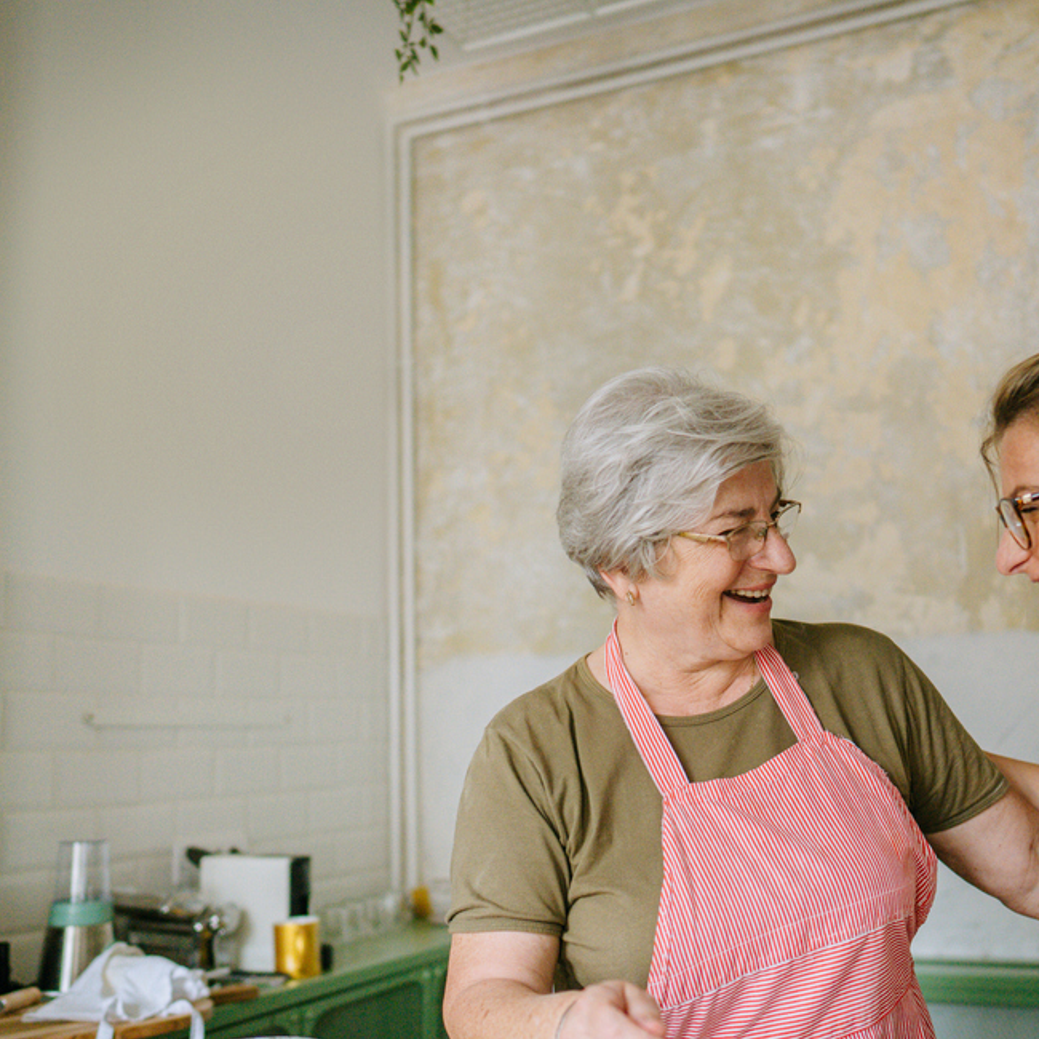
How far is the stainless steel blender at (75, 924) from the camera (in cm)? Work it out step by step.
Opposite edges: (90, 840), (66, 988)
Actual size ≈ 31.9 cm
Apparent size = √((90 − 66)² + (988 − 840)²) = 150 px
Focal length ≈ 1220 px
Depth = focal length × actual size ÷ apparent size = 1220 × 31.9 ÷ 150 = 259.5 cm
